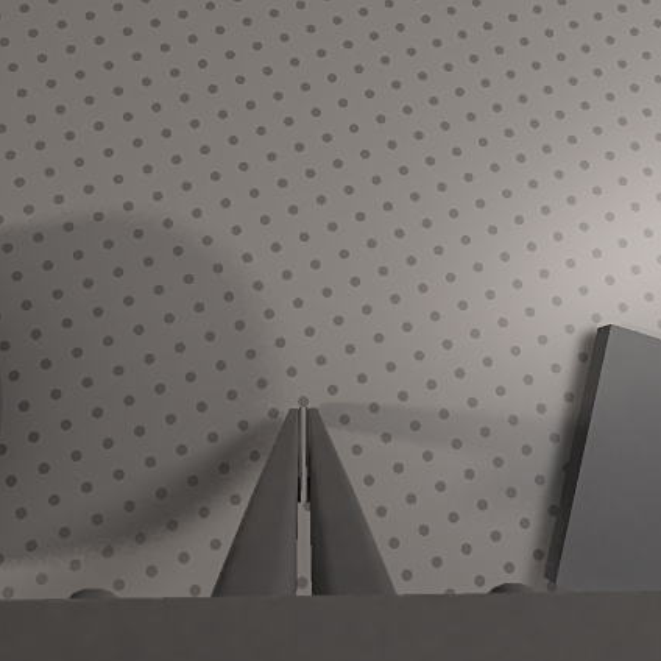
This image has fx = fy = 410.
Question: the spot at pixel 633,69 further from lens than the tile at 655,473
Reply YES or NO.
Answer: YES

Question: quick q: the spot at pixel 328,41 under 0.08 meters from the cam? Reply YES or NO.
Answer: NO

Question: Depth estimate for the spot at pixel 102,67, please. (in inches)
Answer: 5.3 inches

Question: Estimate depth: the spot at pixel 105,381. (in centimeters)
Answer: 11.6 centimeters

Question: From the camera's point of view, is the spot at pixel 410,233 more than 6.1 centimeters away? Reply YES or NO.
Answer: YES

